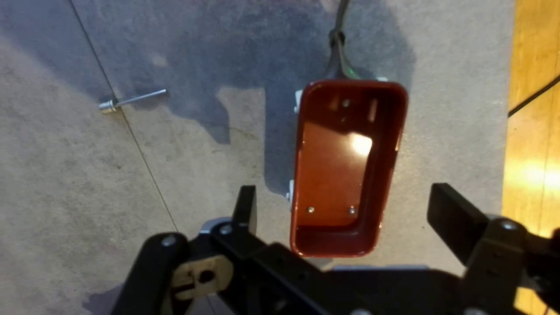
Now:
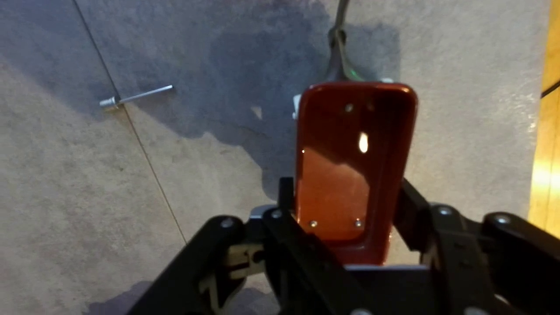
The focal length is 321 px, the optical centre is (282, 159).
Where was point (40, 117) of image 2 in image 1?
[43, 118]
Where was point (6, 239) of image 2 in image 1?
[11, 232]
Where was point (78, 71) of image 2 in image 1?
[78, 76]
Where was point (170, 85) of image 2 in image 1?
[164, 90]
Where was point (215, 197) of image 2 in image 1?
[207, 194]
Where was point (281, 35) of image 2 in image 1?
[266, 43]
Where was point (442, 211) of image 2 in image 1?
on the gripper
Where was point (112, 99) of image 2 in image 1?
[110, 102]
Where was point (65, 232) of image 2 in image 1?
[66, 226]
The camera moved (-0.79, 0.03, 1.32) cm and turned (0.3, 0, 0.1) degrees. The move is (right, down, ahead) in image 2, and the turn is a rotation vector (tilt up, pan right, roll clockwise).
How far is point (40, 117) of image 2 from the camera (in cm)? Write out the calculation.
Same point in image 1: (43, 118)
Lens distortion: small
Corrected for the turn = (43, 118) rotated by (-0.3, 0, -0.1) degrees = (43, 120)
Disparity in x = 43 - 40 = 3 px, too small to triangulate
Depth by eye ≈ 17.4 cm
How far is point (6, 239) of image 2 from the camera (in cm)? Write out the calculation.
Same point in image 1: (11, 232)
Lens distortion: small
Corrected for the turn = (11, 232) rotated by (-0.3, 0, -0.1) degrees = (11, 234)
Disparity in x = 11 - 6 = 5 px, too small to triangulate
Depth by eye ≈ 20.7 cm
